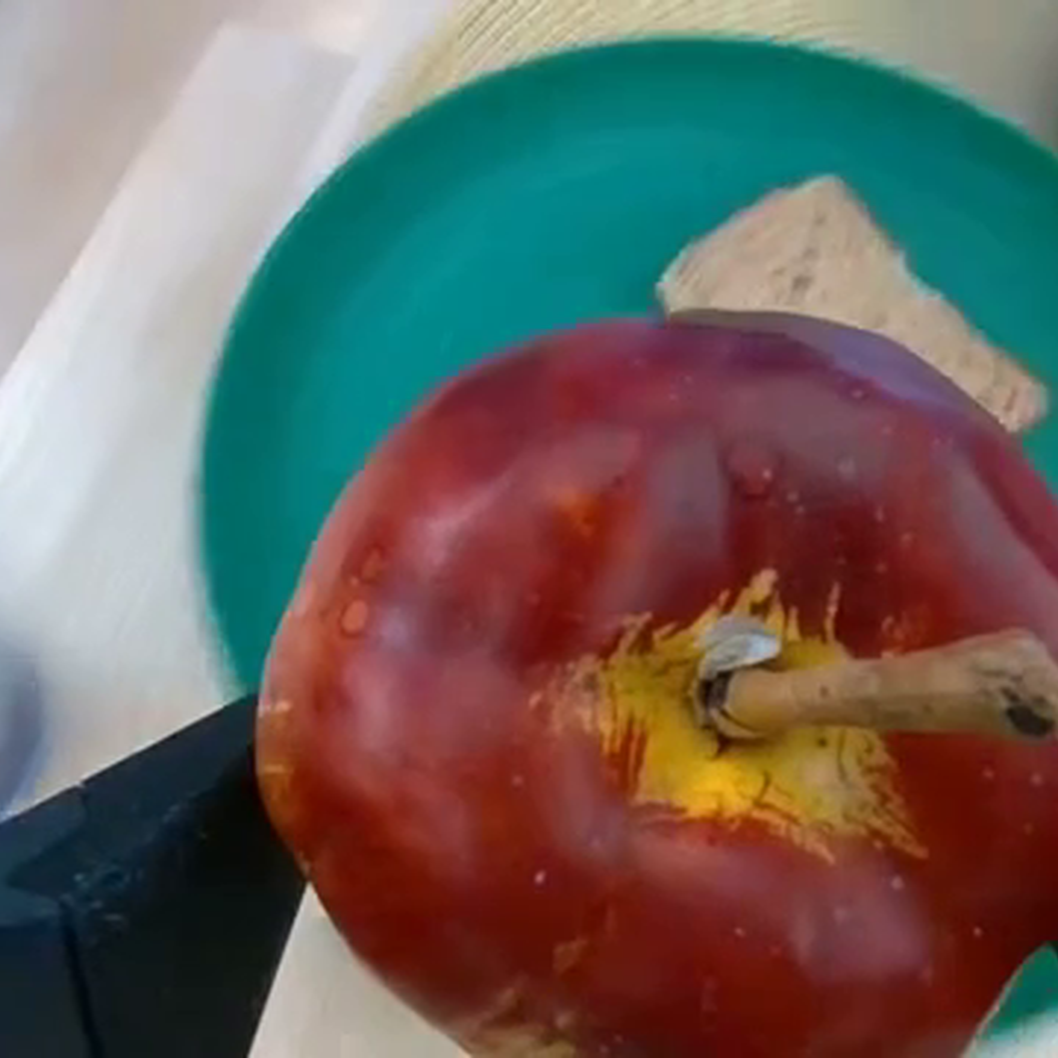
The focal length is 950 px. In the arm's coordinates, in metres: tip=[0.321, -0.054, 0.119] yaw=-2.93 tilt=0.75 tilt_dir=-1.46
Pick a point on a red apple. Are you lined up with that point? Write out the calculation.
Red apple: at (653, 862)
Where the gripper would land if it went straight down: (649, 704)
Offset right in the picture ≈ -0.005 m
Offset up in the picture ≈ -0.019 m
Picture right, in the arm's axes = (cos(yaw), sin(yaw)) = (cos(-2.93), sin(-2.93)) = (-0.978, -0.210)
Picture up, in the arm's axes = (-sin(yaw), cos(yaw)) = (0.210, -0.978)
Move = offset right × picture right + offset up × picture up = -0.005 × (-0.978, -0.210) + (-0.019) × (0.210, -0.978) = (0.001, 0.020) m
Goal = tip + move = (0.321, -0.054) + (0.001, 0.020) = (0.322, -0.034) m
Length of the move = √(0.001² + 0.020²) = 0.02002 m
Lined up (within 0.02 m)? 0.02002 ≥ 0.02, so no
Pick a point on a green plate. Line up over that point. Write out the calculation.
Green plate: at (498, 230)
Where the gripper would land if it went straight down: (649, 704)
Offset right in the picture ≈ -0.019 m
Offset up in the picture ≈ 0.159 m
Picture right, in the arm's axes = (cos(yaw), sin(yaw)) = (cos(-2.93), sin(-2.93)) = (-0.978, -0.210)
Picture up, in the arm's axes = (-sin(yaw), cos(yaw)) = (0.210, -0.978)
Move = offset right × picture right + offset up × picture up = -0.019 × (-0.978, -0.210) + 0.159 × (0.210, -0.978) = (0.052, -0.152) m
Goal = tip + move = (0.321, -0.054) + (0.052, -0.152) = (0.373, -0.206) m
Length of the move = √(0.052² + (-0.152)²) = 0.161 m
Lined up before moving (within 0.02 m)? 0.161 ≥ 0.02, so no
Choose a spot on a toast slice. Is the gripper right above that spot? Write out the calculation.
Toast slice: at (803, 260)
Where the gripper would land if it went straight down: (649, 704)
Offset right in the picture ≈ 0.069 m
Offset up in the picture ≈ 0.153 m
Picture right, in the arm's axes = (cos(yaw), sin(yaw)) = (cos(-2.93), sin(-2.93)) = (-0.978, -0.210)
Picture up, in the arm's axes = (-sin(yaw), cos(yaw)) = (0.210, -0.978)
Move = offset right × picture right + offset up × picture up = 0.069 × (-0.978, -0.210) + 0.153 × (0.210, -0.978) = (-0.035, -0.164) m
Goal = tip + move = (0.321, -0.054) + (-0.035, -0.164) = (0.286, -0.218) m
Length of the move = √((-0.035)² + (-0.164)²) = 0.168 m
Lined up (within 0.02 m)? 0.168 ≥ 0.02, so no
